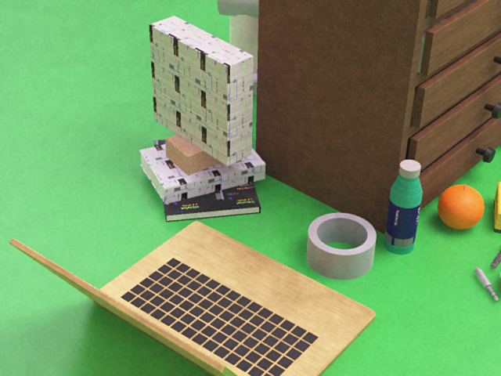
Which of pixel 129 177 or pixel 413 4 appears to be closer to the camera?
pixel 413 4

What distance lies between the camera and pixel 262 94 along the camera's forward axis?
1435mm

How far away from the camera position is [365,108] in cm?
129.8

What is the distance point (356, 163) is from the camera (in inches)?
53.52

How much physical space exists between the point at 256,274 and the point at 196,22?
0.90 m

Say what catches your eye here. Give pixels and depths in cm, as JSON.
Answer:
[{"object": "bottle", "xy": [404, 209], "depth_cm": 129.5}]

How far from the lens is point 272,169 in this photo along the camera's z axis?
1.50 m

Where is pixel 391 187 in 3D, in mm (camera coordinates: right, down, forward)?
(210, -1, 1305)

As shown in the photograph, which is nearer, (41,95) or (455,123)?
(455,123)

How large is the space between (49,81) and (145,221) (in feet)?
1.70

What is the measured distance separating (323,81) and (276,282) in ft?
1.02

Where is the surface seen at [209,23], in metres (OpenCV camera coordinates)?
(-0.094, -0.375, 2.008)

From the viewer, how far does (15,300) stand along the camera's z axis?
1.25 m

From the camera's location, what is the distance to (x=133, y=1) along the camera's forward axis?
2105mm

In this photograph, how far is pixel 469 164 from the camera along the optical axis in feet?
4.89

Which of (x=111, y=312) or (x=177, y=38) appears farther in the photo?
(x=177, y=38)

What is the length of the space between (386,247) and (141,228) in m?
0.39

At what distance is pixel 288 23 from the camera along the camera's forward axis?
4.357 ft
